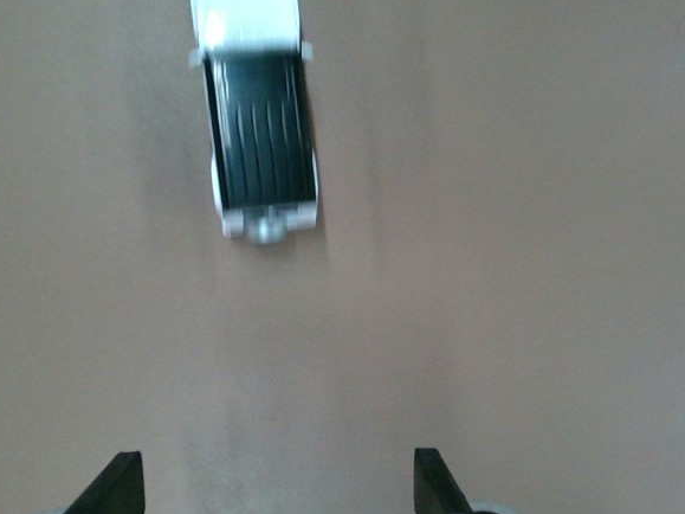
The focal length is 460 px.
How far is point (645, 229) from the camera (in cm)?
28.4
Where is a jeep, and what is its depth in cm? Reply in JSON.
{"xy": [259, 152], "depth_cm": 21.4}
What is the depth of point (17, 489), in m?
0.259
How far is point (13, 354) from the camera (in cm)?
25.0
